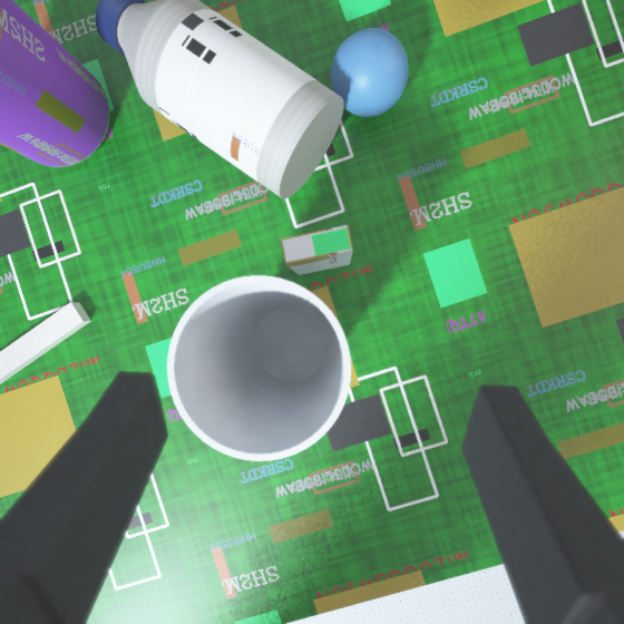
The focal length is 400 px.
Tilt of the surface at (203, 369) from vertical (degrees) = 3 degrees
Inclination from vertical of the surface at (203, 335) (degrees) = 2 degrees
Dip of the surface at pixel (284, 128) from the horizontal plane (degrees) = 13 degrees
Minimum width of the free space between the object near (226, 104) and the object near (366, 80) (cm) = 0.4 centimetres
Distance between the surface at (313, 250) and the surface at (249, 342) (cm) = 8.4 centimetres
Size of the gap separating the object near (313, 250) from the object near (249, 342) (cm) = 1.0 centimetres
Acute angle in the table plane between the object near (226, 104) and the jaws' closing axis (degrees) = 33 degrees
